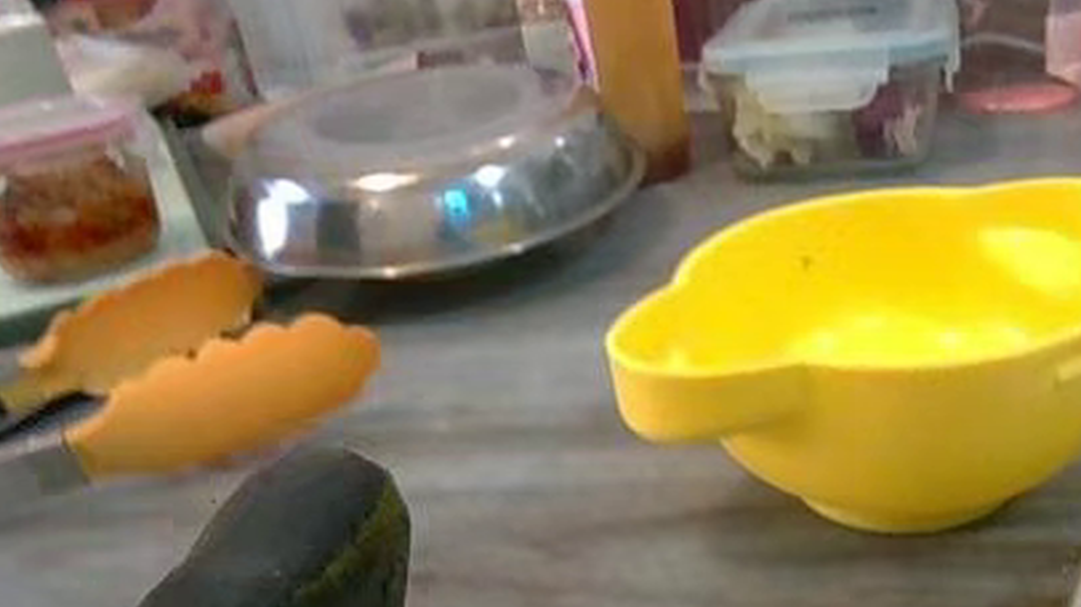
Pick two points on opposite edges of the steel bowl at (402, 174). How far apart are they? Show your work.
True span ~ 16.6 cm
Endpoints: (229, 191), (640, 152)
Span in pixels = sqrt((640 - 229)**2 + (191 - 152)**2) = 413 px
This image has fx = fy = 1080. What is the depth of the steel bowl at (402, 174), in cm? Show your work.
Distance from the camera = focal length * true span / span in pixels = 1080 * 16.6 / 413 = 43.4 cm
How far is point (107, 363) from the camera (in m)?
0.377
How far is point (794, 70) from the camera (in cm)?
45.3
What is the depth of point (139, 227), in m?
0.444
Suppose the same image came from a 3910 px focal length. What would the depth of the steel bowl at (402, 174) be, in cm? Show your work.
Distance from the camera = focal length * true span / span in pixels = 3910 * 16.6 / 413 = 157.2 cm
